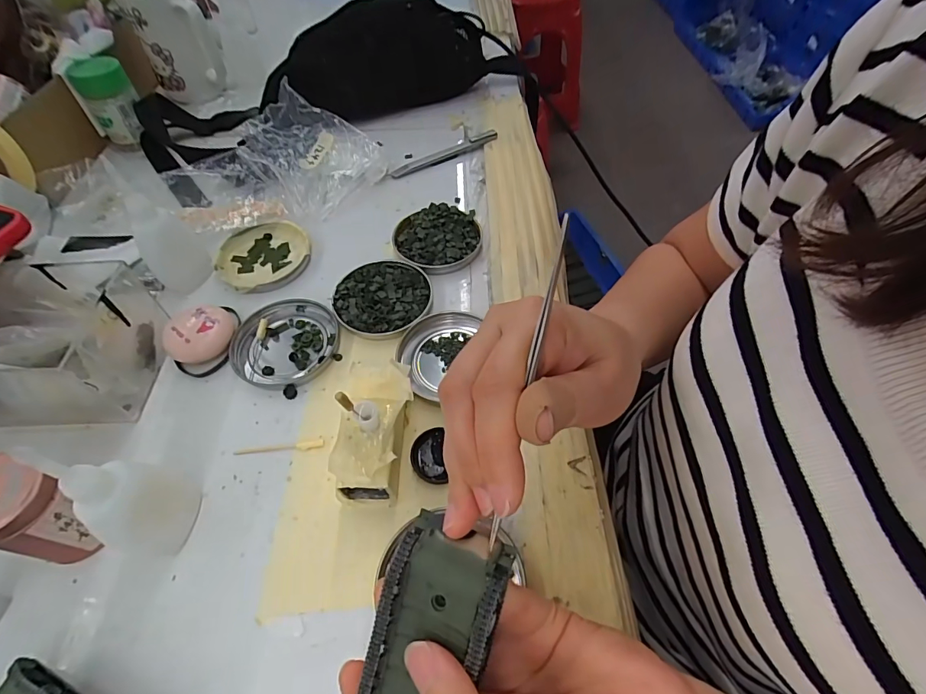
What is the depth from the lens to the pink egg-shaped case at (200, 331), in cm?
33.3
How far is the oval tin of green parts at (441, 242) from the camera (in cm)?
39.6
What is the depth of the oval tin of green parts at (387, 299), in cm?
35.8
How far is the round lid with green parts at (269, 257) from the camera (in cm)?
39.1
